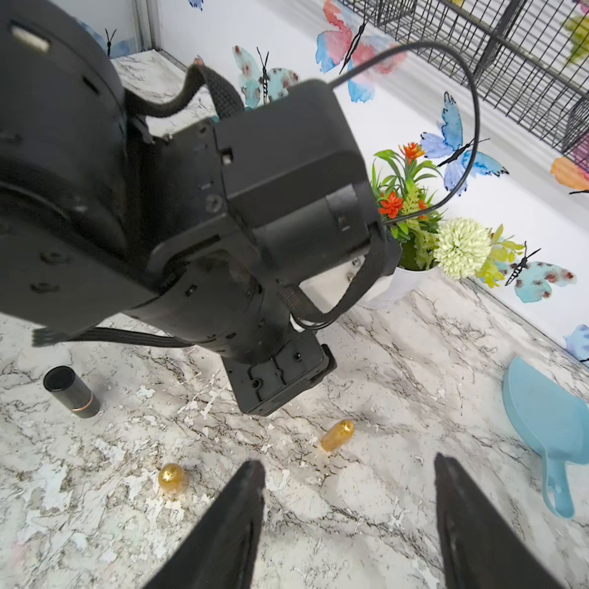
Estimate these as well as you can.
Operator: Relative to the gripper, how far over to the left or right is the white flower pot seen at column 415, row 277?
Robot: Right: 0.086 metres.
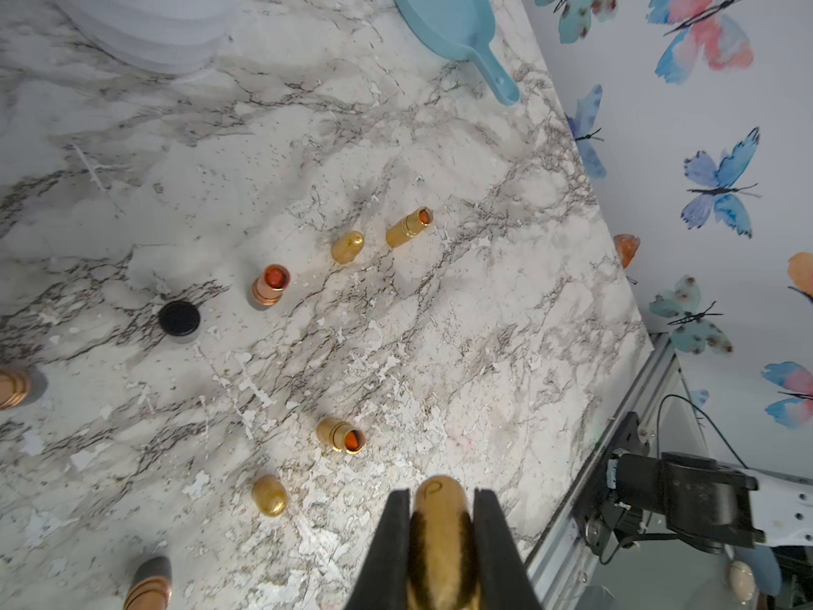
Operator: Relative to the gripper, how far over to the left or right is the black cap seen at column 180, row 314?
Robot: Left: 0.144 metres.
